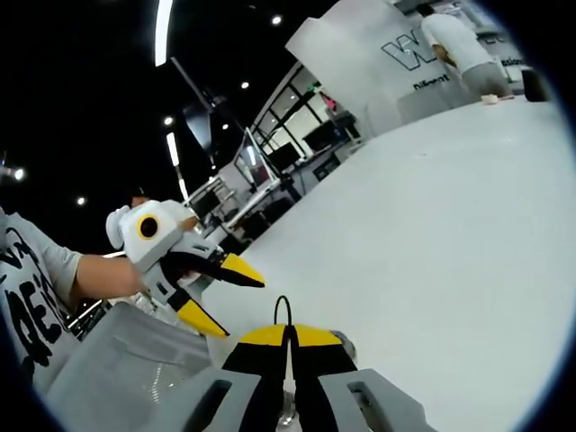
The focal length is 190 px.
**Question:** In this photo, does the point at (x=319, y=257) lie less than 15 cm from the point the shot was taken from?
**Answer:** no

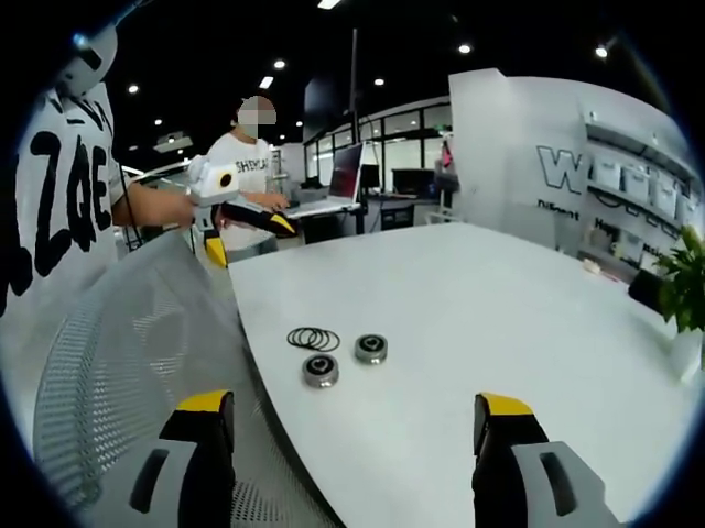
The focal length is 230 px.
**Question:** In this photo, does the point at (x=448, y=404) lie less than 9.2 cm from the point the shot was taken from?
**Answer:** no

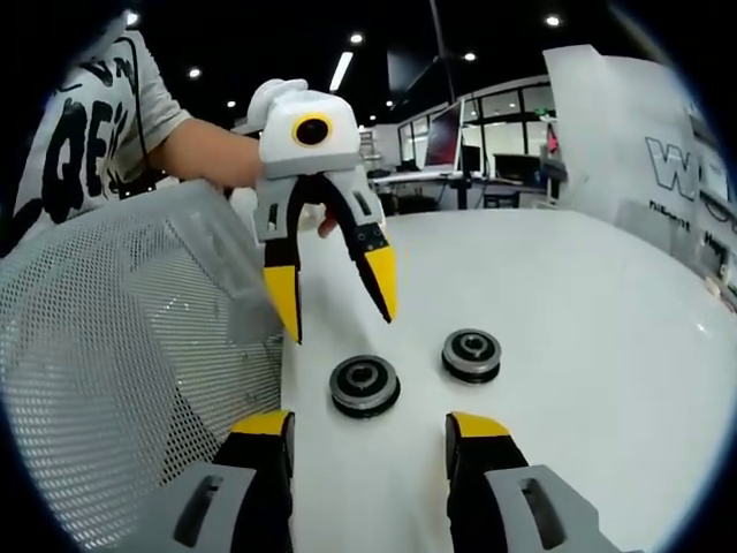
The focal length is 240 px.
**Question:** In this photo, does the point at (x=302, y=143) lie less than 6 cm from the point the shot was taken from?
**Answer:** no

